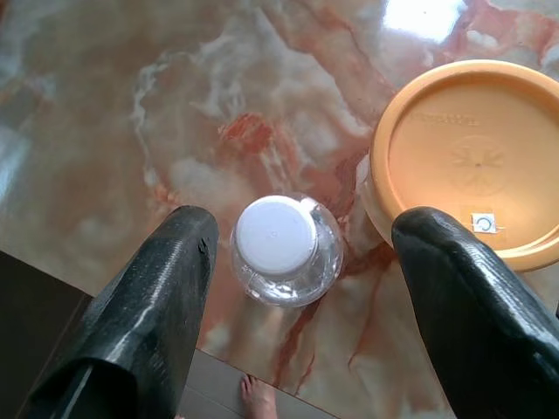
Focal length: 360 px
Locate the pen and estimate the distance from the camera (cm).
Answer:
not in this picture
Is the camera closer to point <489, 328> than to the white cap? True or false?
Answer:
true
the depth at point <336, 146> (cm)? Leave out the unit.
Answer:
25.9
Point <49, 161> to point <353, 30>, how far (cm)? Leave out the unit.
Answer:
26.6
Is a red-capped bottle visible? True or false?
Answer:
false
